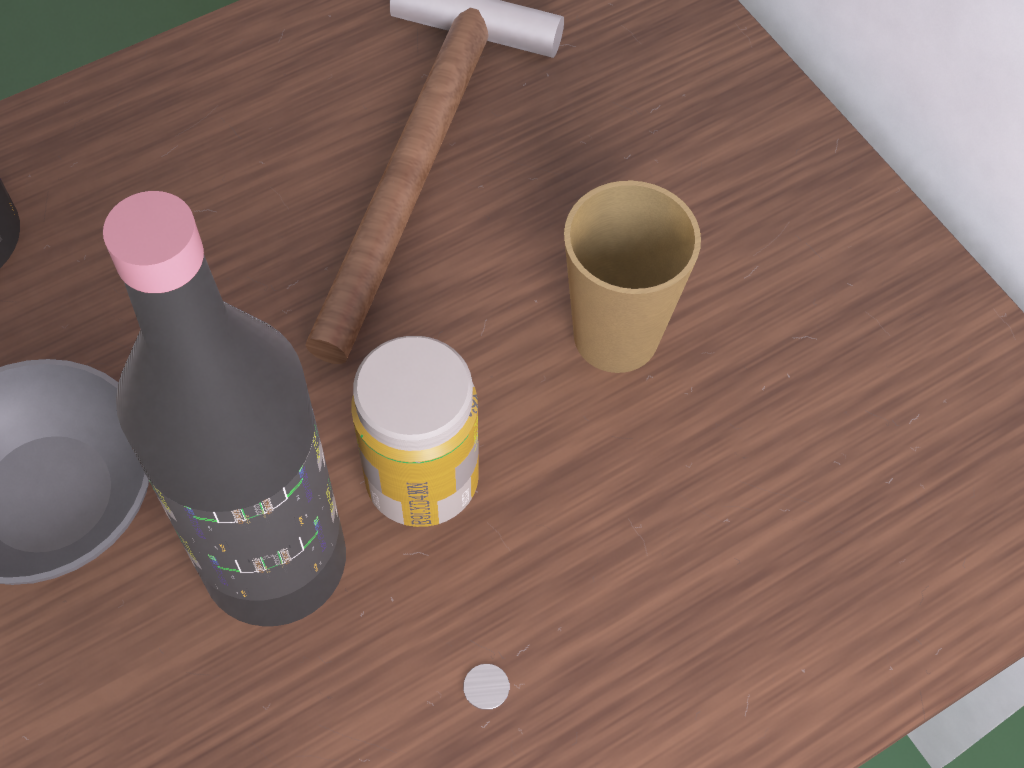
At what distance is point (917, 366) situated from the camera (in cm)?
77.8

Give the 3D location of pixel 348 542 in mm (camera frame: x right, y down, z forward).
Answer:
(-87, 84, 721)

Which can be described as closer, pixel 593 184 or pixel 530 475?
pixel 530 475

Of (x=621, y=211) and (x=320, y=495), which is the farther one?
(x=621, y=211)

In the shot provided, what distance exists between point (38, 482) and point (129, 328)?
10.5 cm

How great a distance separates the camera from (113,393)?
2.382ft

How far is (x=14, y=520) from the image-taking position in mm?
720

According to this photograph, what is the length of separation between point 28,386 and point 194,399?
26.5cm

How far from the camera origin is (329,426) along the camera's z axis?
754 mm

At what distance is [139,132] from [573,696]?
441 mm

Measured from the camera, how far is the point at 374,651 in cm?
69.3

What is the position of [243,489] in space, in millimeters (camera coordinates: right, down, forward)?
(-109, 43, 553)

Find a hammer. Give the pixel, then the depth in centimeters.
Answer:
(420, 149), 81.6 centimeters

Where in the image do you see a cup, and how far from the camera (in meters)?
[631, 256], 0.758 meters

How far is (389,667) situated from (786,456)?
24.4cm

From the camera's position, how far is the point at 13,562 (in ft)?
2.305

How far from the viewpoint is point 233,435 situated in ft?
1.728

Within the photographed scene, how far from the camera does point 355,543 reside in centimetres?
72.1
